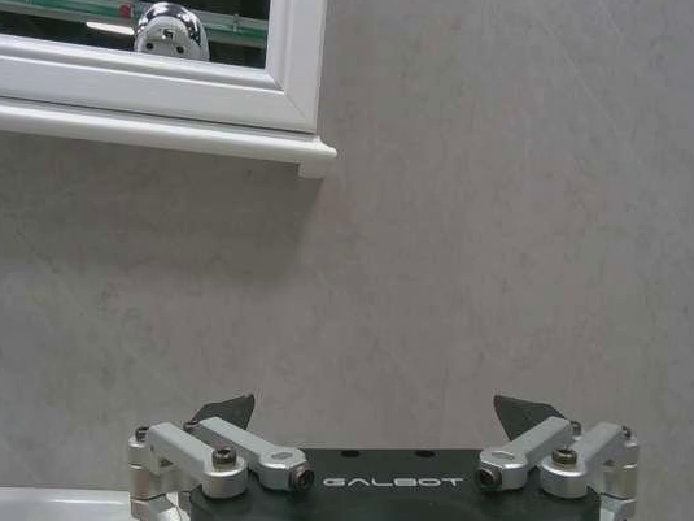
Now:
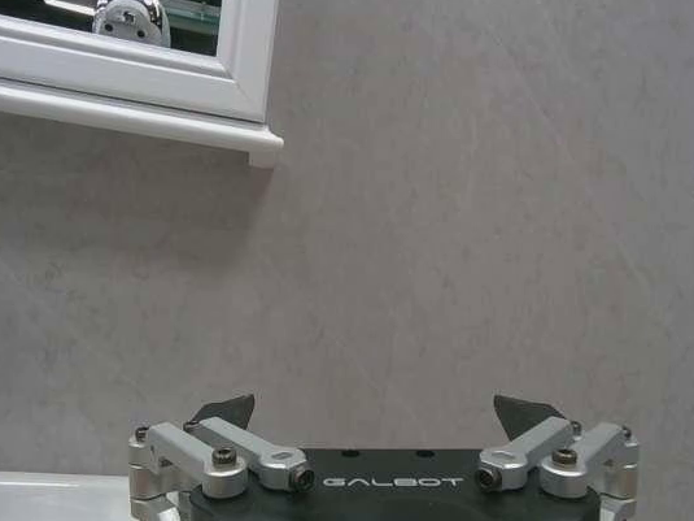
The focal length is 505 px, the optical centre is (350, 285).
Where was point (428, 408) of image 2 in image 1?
[489, 419]
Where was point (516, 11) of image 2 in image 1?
[570, 0]
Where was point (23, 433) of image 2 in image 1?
[86, 451]
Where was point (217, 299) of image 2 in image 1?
[270, 313]
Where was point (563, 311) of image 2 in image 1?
[629, 314]
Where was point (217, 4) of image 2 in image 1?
[257, 16]
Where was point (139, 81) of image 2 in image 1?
[189, 98]
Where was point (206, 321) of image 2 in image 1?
[260, 336]
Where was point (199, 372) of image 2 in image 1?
[254, 387]
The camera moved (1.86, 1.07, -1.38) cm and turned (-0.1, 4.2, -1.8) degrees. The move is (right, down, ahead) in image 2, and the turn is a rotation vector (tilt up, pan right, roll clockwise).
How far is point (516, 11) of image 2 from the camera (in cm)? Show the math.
In image 1: (570, 0)
Lens distortion: small
Without the rotation = (570, 0) rotated by (0.1, -4.2, 1.8) degrees = (536, 13)
Shift in x = 536 - 516 = 20 px
Pixels from centre = 536 - 350 = 186 px
Depth = (focal length × move right - pixels from centre × move ahead) / shift = (505 × 1.86 - 186 × (-1.38)) / 20 = (939.3 - (-256.68)) / 20 = 1195.98 / 20 = 59.8 cm
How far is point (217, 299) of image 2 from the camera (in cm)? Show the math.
In image 1: (270, 313)
Lens distortion: small
Without the rotation = (270, 313) rotated by (0.1, -4.2, 1.8) degrees = (231, 309)
Shift in x = 231 - 217 = 14 px
Pixels from centre = 231 - 350 = -119 px
Depth = (focal length × move right - pixels from centre × move ahead) / shift = (505 × 1.86 - (-119) × (-1.38)) / 14 = (939.3 - 164.22) / 14 = 775.08 / 14 = 55.4 cm
